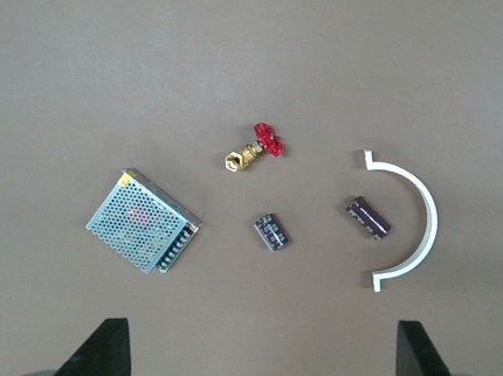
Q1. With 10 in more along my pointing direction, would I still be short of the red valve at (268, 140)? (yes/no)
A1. yes

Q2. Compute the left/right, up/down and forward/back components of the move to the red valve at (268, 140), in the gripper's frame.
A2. left by 0.8 in, up by 2.7 in, forward by 17.3 in

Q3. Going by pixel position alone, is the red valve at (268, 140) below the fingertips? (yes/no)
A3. no

